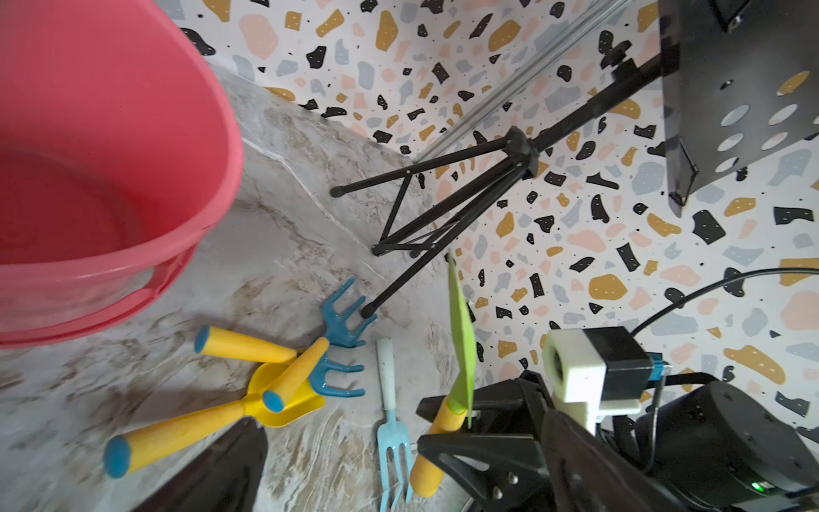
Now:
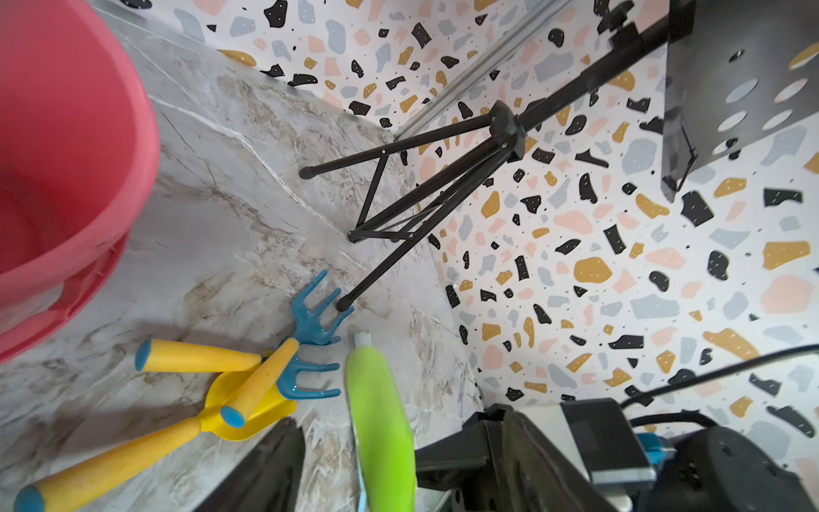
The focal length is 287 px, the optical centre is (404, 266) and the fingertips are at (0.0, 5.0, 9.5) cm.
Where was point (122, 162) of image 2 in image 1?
[214, 171]
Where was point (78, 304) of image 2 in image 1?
[164, 286]
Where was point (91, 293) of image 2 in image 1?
[173, 279]
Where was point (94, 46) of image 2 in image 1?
[203, 84]
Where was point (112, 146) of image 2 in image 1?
[205, 159]
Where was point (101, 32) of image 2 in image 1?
[209, 74]
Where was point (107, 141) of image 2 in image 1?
[200, 156]
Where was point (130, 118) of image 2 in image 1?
[224, 137]
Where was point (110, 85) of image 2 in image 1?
[210, 112]
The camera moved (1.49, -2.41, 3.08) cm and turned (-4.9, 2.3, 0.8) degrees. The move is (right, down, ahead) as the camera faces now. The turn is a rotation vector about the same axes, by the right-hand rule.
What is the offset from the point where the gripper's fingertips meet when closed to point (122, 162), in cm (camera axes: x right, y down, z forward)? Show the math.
Match in image 1: (214, 171)
Lens distortion: small
With the camera's turn undone = (214, 171) rotated by (4.9, -2.3, -0.8) degrees = (189, 143)
Disparity in x = 189 - 122 = 67 px
Pixels from centre = 189 - 404 = -215 px
Depth = (focal length * move right - pixels from centre * move ahead) / disparity = (287 * 1.49 - (-215) * 3.08) / 67 = (427.63 - (-662.2)) / 67 = 1089.83 / 67 = 16.3 cm
Right of the camera: about -16.0 cm
Down from the camera: about -5.6 cm
From the fingertips = (right, down, depth) - fingertips = (-16.0, -5.6, 16.3) - (0.0, 5.0, 9.5) = (-16.0, -10.6, 6.8) cm
Would the fingertips close on that exact spot? no
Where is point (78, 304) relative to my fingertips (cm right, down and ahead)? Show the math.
Match in image 1: (164, 286)
Lens distortion: small
With the camera's turn undone = (164, 286) rotated by (4.9, -2.3, -0.8) degrees = (145, 265)
Disparity in x = 145 - 78 = 67 px
Pixels from centre = 145 - 404 = -259 px
Depth = (focal length * move right - pixels from centre * move ahead) / disparity = (287 * 1.49 - (-259) * 3.08) / 67 = (427.63 - (-797.72)) / 67 = 1225.35 / 67 = 18.3 cm
Right of the camera: about -20.9 cm
Down from the camera: about 2.2 cm
From the fingertips = (right, down, depth) - fingertips = (-20.9, 2.2, 18.3) - (0.0, 5.0, 9.5) = (-20.9, -2.8, 8.8) cm
Would the fingertips close on that exact spot? no
